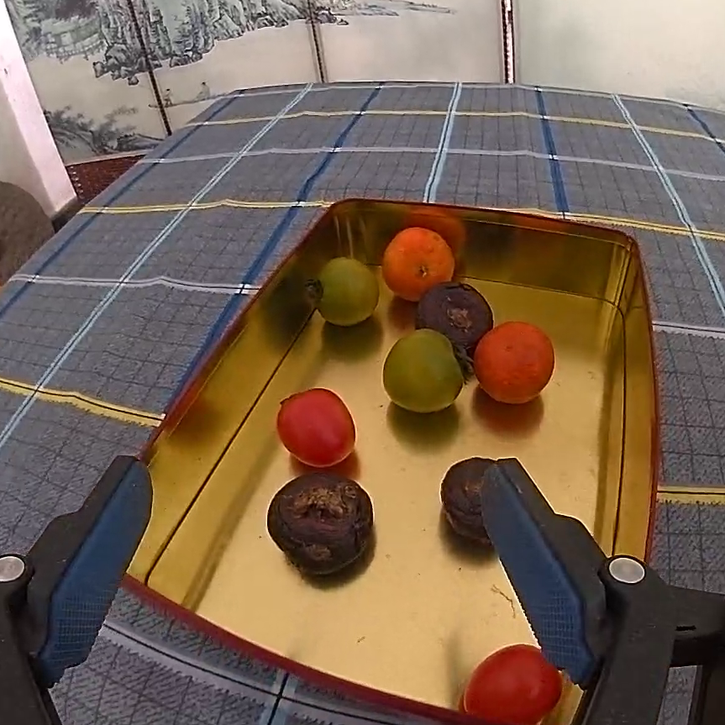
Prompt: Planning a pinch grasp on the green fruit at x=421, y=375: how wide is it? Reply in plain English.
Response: Approximately 3.4 cm.

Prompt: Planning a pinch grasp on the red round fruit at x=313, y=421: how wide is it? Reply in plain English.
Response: Approximately 3.0 cm.

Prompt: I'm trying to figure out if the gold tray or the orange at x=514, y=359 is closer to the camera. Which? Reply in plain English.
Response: The gold tray is in front.

